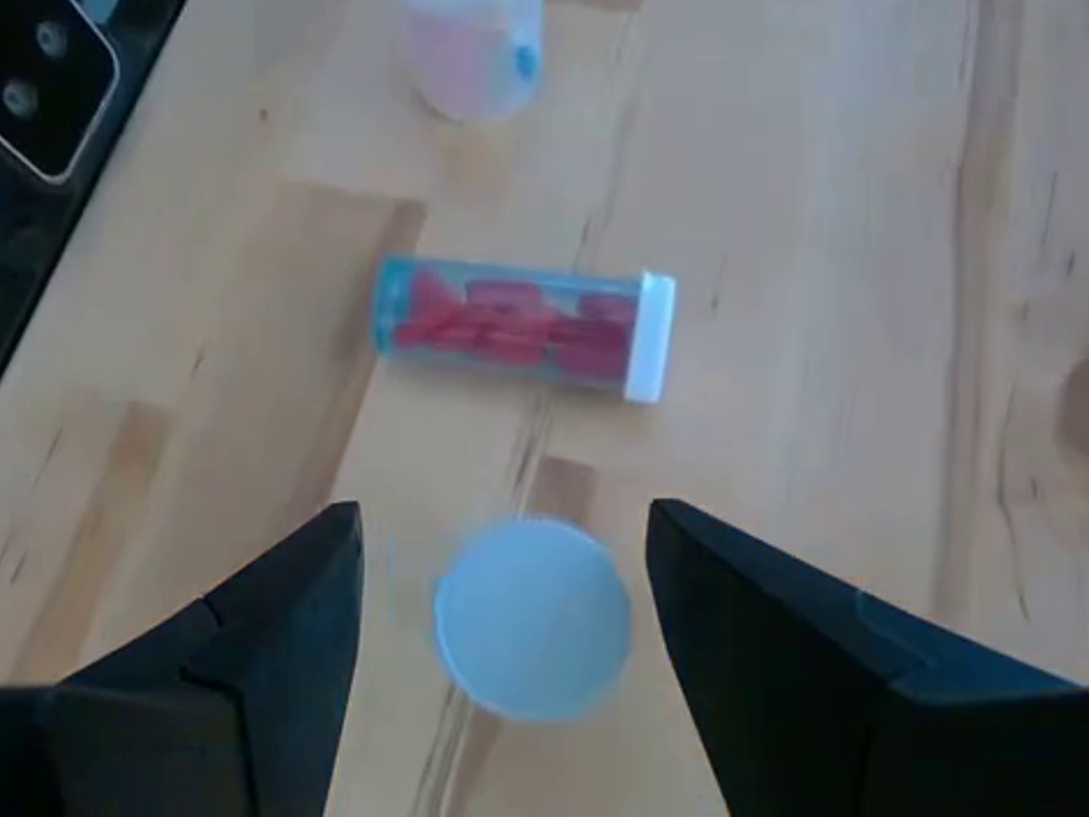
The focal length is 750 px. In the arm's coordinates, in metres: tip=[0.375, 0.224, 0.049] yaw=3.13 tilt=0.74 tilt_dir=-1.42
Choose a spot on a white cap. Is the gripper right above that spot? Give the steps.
White cap: pixel (658, 287)
Going straight down, the gripper lands at: (534, 580)
Error right in the picture ≈ 0.028 m
Error up in the picture ≈ 0.054 m
Picture right, in the arm's axes = (cos(yaw), sin(yaw)) = (cos(3.13), sin(3.13)) = (-1.000, 0.012)
Picture up, in the arm's axes = (-sin(yaw), cos(yaw)) = (-0.012, -1.000)
Move = error right × picture right + error up × picture up = 0.028 × (-1.000, 0.012) + 0.054 × (-0.012, -1.000) = (-0.029, -0.054) m
New position = tip + move = (0.375, 0.224) + (-0.029, -0.054) = (0.346, 0.170) m
Length of the move = √((-0.029)² + (-0.054)²) = 0.061 m
Lined up (within 0.02 m)? 0.061 ≥ 0.02, so no
